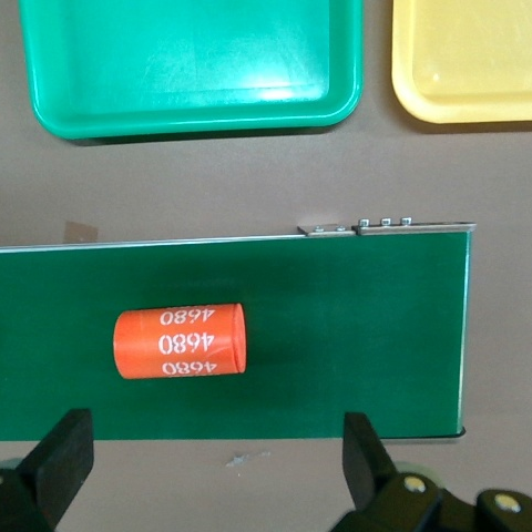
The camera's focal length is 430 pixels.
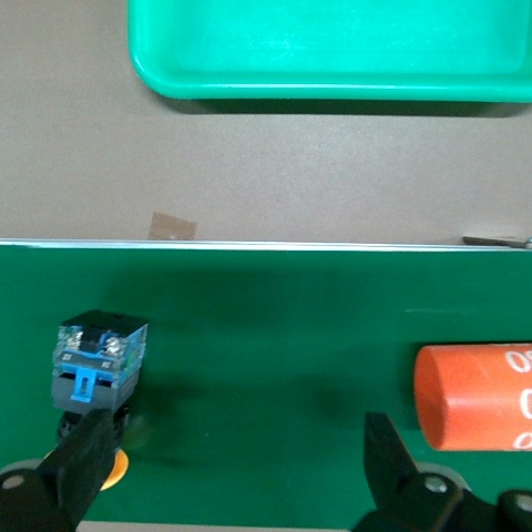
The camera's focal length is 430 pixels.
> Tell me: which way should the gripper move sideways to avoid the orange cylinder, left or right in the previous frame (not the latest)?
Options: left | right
right
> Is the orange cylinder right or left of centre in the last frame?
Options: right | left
right
